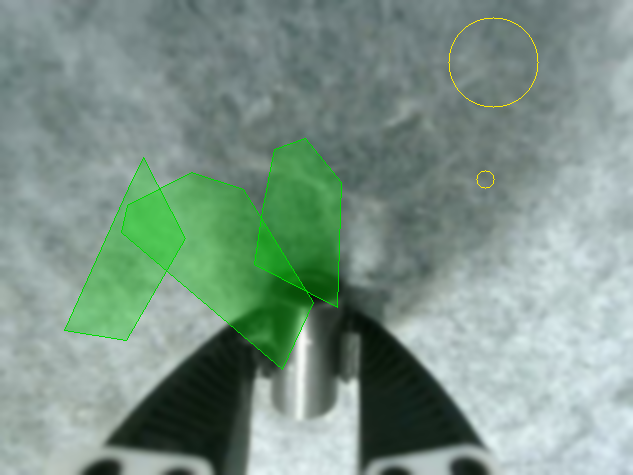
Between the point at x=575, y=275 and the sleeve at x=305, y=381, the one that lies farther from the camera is the point at x=575, y=275.
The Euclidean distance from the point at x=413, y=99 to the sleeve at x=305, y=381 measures 7.7 centimeters.
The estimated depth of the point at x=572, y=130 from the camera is 11.7 centimeters.
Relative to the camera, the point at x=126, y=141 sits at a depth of 12.0 centimeters.
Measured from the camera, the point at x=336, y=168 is 12.3 centimeters away.
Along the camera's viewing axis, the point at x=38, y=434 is 17.4 centimeters out.
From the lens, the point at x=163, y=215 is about 13.0 centimeters away.
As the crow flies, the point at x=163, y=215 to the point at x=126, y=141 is 2.3 centimeters.
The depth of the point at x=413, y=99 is 11.4 centimeters.
